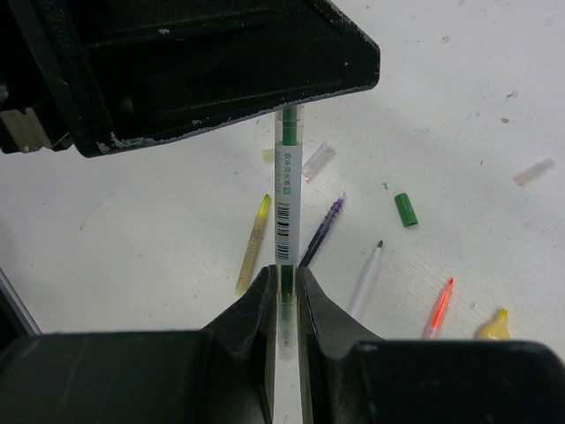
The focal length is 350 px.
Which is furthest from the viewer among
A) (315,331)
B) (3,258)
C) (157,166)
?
(3,258)

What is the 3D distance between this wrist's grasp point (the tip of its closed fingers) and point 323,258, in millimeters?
191

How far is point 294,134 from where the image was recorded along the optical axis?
0.384 feet

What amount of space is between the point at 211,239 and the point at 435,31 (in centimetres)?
32.5

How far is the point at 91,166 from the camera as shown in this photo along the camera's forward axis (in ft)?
1.45

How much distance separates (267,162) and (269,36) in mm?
288

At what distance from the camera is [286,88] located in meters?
0.10

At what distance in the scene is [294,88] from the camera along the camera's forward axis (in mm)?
98

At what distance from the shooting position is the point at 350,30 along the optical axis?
9.4cm

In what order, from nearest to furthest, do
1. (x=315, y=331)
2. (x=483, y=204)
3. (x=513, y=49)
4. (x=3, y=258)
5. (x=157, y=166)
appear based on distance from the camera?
(x=315, y=331), (x=483, y=204), (x=513, y=49), (x=157, y=166), (x=3, y=258)

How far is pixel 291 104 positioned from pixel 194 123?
2.9 cm

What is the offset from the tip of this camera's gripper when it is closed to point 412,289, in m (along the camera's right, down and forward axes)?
(0.111, 0.046, 0.159)

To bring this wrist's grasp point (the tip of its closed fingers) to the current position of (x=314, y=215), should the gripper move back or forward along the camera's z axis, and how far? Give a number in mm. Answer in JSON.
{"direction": "forward", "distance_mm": 199}

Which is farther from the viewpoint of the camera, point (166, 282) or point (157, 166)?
point (157, 166)

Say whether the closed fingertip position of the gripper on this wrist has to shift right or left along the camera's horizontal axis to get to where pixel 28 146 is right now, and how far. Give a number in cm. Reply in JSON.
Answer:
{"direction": "left", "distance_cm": 6.0}

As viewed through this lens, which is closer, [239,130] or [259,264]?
[259,264]

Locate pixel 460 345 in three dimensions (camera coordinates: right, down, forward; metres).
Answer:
(0.017, 0.012, 0.033)

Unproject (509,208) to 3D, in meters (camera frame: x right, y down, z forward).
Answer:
(0.195, -0.008, 0.304)

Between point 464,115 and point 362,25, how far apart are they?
0.513 ft

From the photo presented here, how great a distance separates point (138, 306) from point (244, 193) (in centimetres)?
16.9

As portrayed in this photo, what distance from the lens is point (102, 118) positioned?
3.03 inches

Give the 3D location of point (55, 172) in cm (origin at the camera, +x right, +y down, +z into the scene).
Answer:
(-31.1, -5.9, 45.5)

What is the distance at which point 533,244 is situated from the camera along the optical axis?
29.3 centimetres

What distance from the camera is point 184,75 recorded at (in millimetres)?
89

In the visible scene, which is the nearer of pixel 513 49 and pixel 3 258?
pixel 513 49

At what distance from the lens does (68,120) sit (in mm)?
75

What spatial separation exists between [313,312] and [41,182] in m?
0.50
